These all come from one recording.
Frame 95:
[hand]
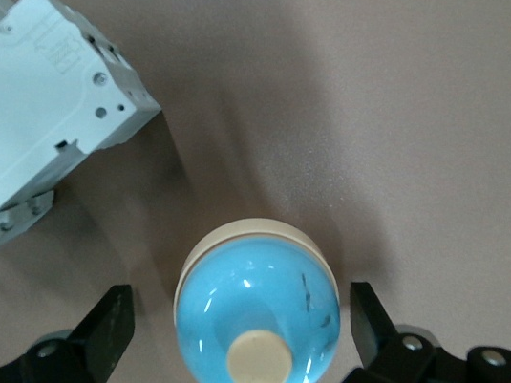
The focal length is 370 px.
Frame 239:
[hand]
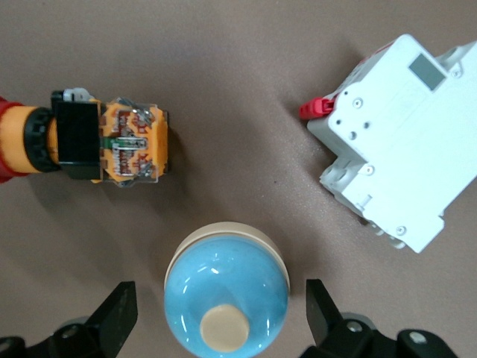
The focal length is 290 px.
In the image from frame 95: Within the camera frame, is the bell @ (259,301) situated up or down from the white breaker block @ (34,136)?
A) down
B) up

A

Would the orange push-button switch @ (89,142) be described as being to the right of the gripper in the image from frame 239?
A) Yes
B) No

B

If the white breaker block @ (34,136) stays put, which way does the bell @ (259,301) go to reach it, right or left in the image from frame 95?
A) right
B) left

B

